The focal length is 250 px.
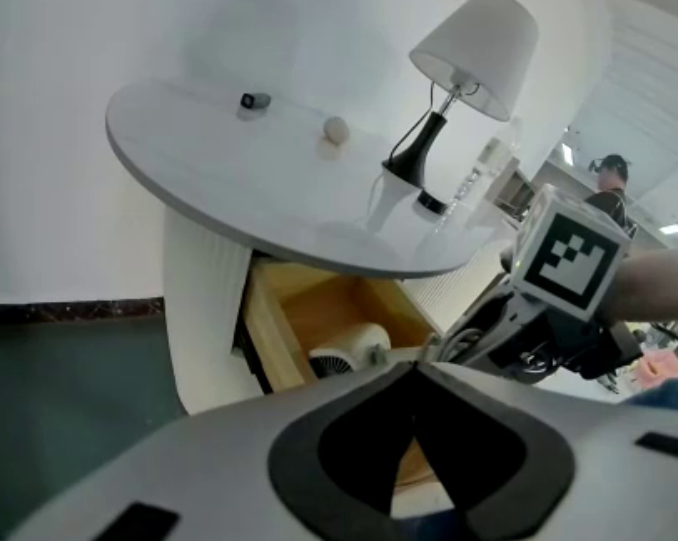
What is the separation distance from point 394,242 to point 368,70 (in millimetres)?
655

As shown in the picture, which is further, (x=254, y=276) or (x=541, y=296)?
(x=254, y=276)

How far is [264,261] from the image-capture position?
1.039 feet

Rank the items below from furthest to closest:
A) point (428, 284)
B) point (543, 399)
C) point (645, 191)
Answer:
point (645, 191)
point (428, 284)
point (543, 399)

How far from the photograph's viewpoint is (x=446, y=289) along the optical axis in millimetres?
937

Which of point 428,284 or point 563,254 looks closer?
point 563,254

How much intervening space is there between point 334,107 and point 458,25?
44.0 cm

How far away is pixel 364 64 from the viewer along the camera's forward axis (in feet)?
1.870

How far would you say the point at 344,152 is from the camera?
1.294 feet

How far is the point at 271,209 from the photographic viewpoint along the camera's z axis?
0.563ft

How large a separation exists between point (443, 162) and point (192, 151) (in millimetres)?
1112

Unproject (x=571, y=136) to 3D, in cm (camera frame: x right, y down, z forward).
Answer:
(411.8, -246.8, 289.8)

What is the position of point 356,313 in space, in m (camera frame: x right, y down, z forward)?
(0.030, 0.076, 0.456)

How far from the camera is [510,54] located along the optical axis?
0.238 m

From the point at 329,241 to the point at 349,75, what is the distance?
0.654 meters

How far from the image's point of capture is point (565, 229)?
114 millimetres

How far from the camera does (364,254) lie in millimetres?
174

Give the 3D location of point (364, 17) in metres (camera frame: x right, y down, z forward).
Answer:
(0.018, -0.638, 0.466)

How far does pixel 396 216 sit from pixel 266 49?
528 mm

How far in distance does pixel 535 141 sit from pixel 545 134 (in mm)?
162

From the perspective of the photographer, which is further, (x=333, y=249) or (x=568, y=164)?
(x=568, y=164)

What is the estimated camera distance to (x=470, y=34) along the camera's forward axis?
242 mm

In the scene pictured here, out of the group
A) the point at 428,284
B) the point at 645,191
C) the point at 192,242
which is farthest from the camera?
the point at 645,191
